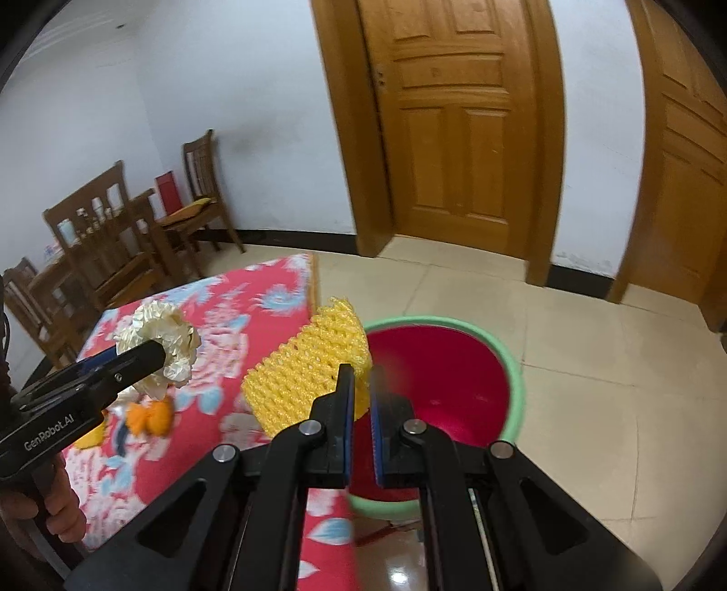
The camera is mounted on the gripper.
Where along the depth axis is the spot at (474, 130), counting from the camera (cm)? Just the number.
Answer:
103.8
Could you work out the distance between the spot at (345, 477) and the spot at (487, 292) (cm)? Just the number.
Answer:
121.5
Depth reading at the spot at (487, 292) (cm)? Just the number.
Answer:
114.2
